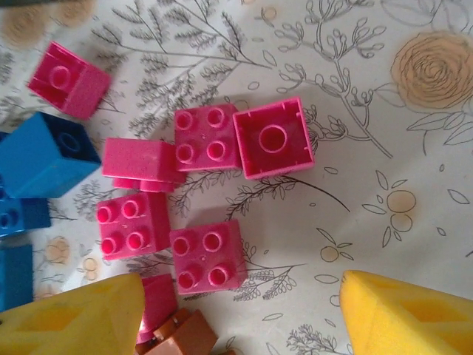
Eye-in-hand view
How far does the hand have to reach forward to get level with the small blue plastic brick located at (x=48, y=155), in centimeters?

Looks like 7.1 cm.

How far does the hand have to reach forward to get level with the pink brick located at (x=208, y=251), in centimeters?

Looks like 4.1 cm.

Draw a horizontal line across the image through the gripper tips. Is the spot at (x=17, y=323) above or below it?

The spot at (x=17, y=323) appears below the gripper tips in the image.

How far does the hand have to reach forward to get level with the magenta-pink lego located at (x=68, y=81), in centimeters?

Looks like 10.1 cm.

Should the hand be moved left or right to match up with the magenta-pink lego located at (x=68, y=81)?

Left!

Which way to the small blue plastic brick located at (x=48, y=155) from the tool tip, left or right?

For the small blue plastic brick located at (x=48, y=155), it's left.

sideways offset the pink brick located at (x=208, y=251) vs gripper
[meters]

Best guess: 0.016 m left.

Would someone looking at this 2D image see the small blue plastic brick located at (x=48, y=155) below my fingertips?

No.

